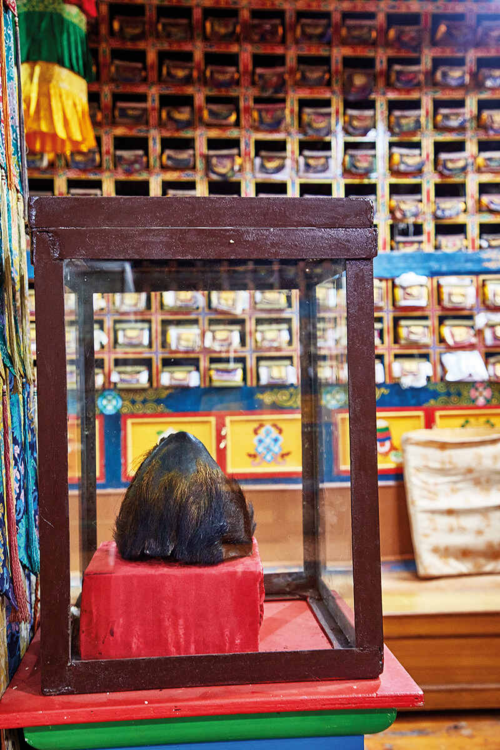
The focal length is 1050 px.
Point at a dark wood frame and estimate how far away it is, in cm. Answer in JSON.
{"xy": [202, 246], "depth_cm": 145.0}
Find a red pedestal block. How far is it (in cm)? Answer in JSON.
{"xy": [169, 607], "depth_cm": 148.6}
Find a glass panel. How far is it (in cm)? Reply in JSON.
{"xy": [212, 398], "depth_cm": 160.2}
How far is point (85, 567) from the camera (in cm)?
151.1
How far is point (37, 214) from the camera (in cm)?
143.0
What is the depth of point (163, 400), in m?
1.64
